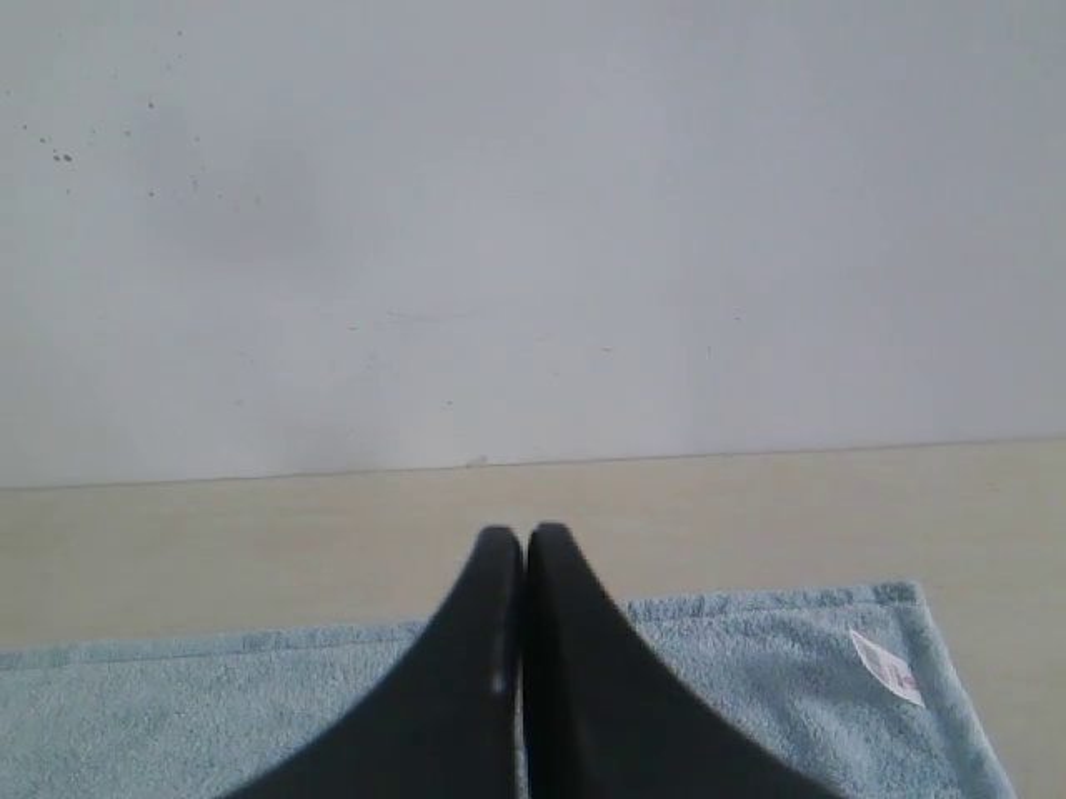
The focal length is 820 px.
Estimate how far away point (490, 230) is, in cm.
62.4
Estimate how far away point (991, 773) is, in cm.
40.4
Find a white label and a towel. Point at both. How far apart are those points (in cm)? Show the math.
White label: pixel (885, 665), depth ≈ 47.3 cm
Towel: pixel (750, 683), depth ≈ 47.7 cm
Difference across the image ≈ 7.7 cm
Depth difference = 47.7 - 47.3 = 0.4 cm
Straight-line distance = sqrt(difference across the image^2 + depth difference^2) = sqrt(7.7^2 + 0.4^2) = 7.7 cm
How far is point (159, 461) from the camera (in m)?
0.803
